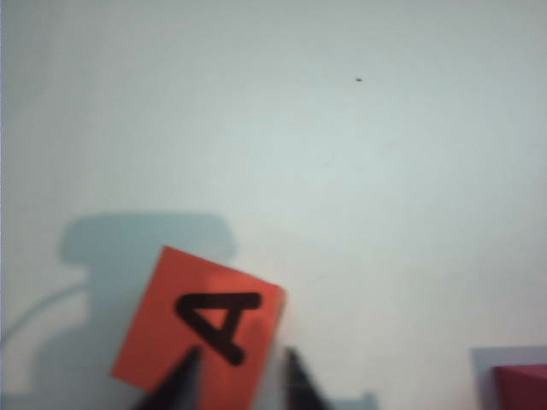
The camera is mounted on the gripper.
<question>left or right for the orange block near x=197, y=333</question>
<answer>left</answer>
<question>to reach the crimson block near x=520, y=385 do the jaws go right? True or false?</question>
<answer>true</answer>
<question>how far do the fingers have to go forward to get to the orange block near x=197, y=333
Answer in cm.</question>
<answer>3.5 cm</answer>
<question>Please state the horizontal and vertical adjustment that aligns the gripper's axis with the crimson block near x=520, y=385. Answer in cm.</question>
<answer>right by 10.8 cm, down by 6.3 cm</answer>
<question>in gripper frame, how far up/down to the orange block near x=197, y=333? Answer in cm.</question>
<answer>down by 2.8 cm</answer>
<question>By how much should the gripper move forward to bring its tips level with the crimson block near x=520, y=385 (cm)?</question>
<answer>4.1 cm</answer>
